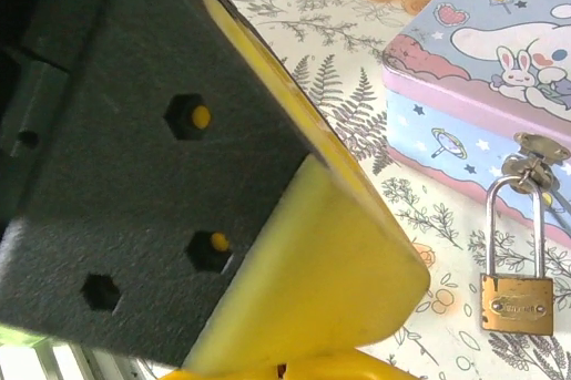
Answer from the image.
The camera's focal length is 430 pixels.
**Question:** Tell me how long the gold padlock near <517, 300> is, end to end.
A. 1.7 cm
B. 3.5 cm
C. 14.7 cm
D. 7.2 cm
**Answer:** D

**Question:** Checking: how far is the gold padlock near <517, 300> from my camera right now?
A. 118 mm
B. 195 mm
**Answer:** B

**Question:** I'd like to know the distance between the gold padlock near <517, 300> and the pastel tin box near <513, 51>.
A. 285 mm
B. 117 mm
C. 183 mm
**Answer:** B

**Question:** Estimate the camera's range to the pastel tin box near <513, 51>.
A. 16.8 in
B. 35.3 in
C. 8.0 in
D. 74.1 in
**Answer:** C

